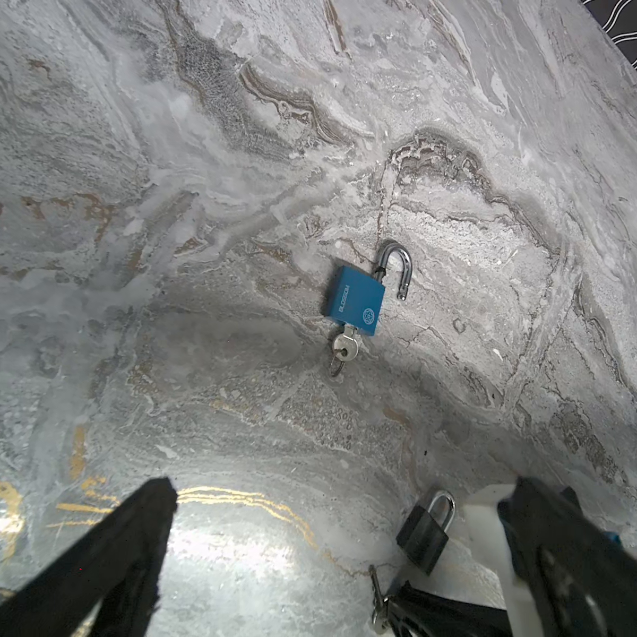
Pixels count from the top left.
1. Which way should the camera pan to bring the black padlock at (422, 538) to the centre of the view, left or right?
Right
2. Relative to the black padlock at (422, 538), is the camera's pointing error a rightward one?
No
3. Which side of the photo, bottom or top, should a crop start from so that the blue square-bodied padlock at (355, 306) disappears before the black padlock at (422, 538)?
Top
